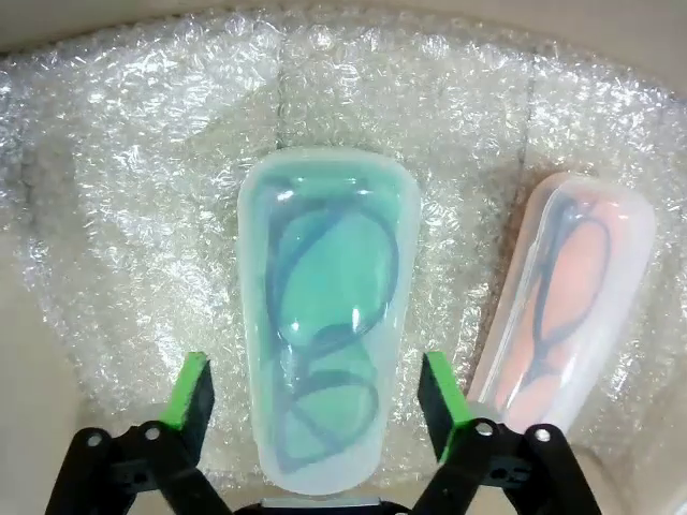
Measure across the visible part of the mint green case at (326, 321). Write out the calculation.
Actual size ≈ 6.3 cm
Edge pixels: (244, 321), (403, 321)
Size in the image = 403 - 244 = 159 px
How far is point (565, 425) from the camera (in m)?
0.18
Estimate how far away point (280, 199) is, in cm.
12.2
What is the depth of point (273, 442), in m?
0.17
